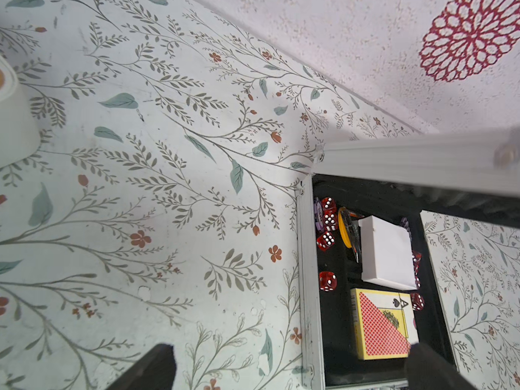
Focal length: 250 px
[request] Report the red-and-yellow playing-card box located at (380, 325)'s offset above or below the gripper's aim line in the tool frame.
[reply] You'd move 140 millimeters down.
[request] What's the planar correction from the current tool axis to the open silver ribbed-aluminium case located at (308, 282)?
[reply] Move 12 millimeters right and 91 millimeters down.
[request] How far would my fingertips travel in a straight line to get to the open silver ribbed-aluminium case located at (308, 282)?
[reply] Looks like 170 millimeters.
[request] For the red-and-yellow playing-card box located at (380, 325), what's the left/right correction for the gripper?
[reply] Around 91 millimeters right.
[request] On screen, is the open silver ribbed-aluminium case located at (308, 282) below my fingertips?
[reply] No.
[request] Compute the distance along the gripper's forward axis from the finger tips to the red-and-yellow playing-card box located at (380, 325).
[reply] 132 millimeters more.
